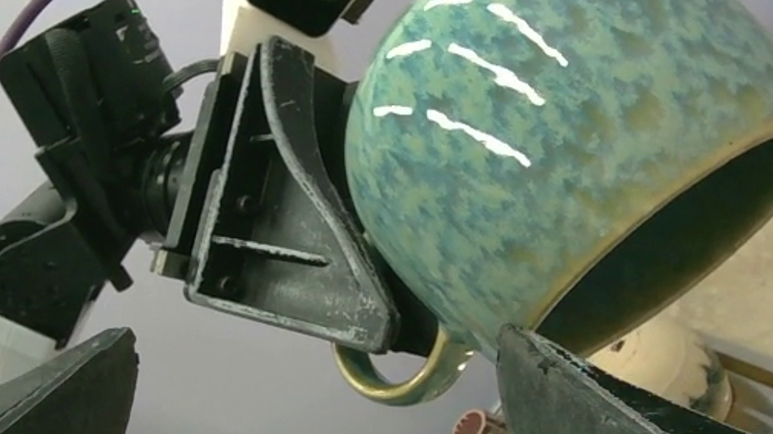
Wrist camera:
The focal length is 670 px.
<question>Would light from a torch held at the teal mug have to travel right or left across the picture to reach the handle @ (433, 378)?</question>
<answer>Left.</answer>
<question>To tow the teal mug farther from the handle, which way should the robot drag it, right or left?</question>
<answer>Right.</answer>
